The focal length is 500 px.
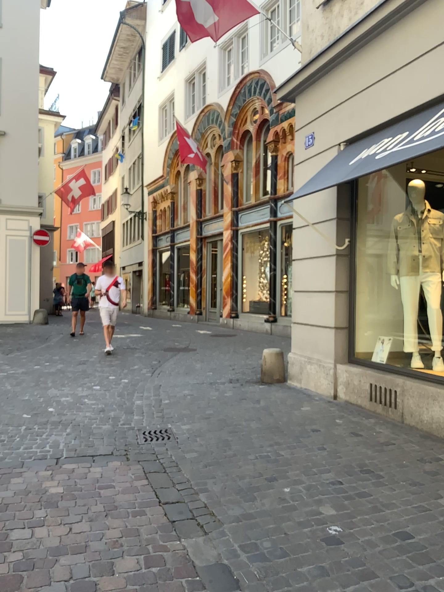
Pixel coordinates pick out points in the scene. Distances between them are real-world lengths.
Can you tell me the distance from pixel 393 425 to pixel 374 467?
1.02 metres

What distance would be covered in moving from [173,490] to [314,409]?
7.07 ft

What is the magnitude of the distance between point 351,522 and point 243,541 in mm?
618

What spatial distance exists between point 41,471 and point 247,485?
139 centimetres

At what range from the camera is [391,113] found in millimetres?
4594

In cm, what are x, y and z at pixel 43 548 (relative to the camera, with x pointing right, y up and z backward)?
(-87, -123, -242)

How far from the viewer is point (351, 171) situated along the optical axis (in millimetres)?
4285

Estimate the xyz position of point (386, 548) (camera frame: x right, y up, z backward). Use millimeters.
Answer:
(805, -1252, -2459)

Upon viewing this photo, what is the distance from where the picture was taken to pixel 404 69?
14.7 ft

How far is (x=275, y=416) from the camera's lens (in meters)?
4.76

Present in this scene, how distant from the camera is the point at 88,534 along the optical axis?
257cm

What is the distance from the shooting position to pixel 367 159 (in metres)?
4.23

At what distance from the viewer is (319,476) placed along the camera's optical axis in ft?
11.0

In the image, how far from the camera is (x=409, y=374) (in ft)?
14.6

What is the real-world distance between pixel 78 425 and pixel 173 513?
6.27 ft

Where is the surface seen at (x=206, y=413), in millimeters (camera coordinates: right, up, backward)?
(-168, -1172, -4883)

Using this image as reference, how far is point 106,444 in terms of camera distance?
4.02 metres
